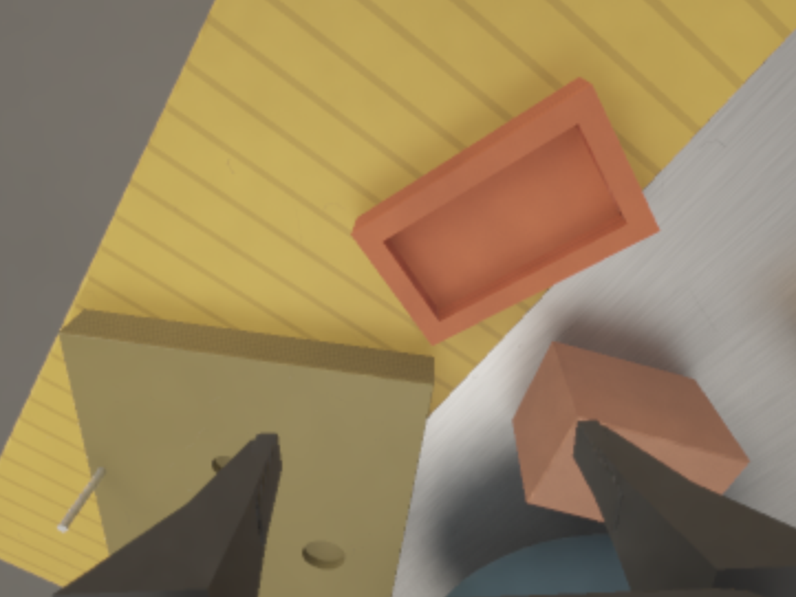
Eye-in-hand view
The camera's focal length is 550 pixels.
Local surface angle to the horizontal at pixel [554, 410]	90 degrees
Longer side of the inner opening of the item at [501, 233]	3.1 in
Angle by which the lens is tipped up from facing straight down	28 degrees
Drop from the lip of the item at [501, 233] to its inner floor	0.4 in
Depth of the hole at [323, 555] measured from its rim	0.2 in
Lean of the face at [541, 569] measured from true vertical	18 degrees
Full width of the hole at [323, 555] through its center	1.0 in
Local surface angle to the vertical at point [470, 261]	90 degrees
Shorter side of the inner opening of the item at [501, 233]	1.6 in
